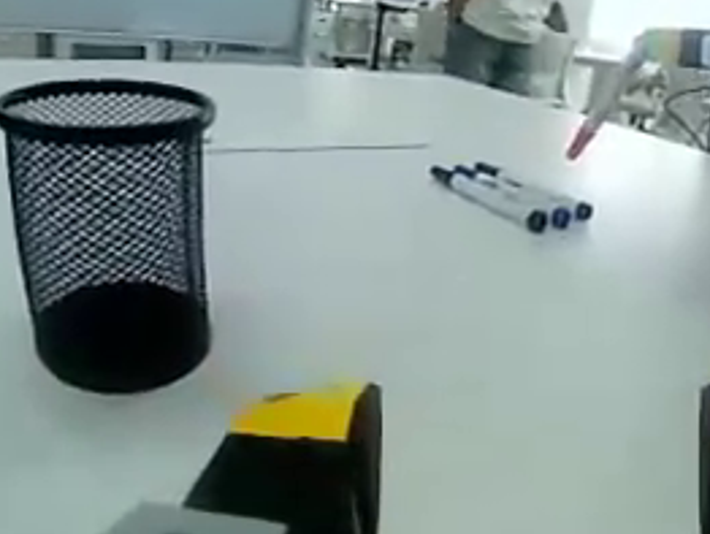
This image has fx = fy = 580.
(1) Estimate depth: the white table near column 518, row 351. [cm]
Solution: 25.4 centimeters
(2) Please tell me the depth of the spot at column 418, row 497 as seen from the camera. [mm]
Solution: 175 millimeters
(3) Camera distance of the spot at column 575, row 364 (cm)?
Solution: 24.3 centimeters
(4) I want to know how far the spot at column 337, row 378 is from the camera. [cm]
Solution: 23.3 centimeters
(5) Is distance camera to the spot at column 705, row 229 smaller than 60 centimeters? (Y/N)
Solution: Y
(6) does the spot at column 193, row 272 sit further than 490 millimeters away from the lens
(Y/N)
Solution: N
